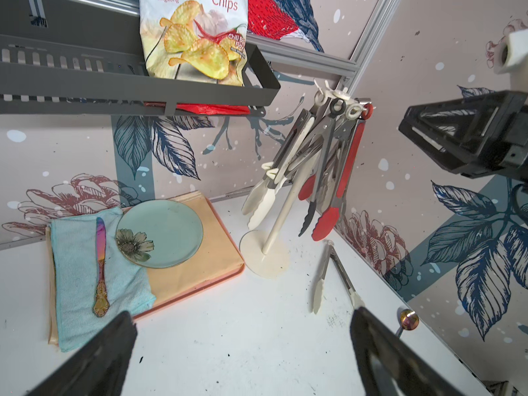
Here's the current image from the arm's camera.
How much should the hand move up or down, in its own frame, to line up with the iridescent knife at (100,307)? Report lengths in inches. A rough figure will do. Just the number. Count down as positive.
10
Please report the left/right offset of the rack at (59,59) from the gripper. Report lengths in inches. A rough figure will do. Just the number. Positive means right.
-9
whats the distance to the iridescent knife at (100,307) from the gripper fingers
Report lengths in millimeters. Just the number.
420
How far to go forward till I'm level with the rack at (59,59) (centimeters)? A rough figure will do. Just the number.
28
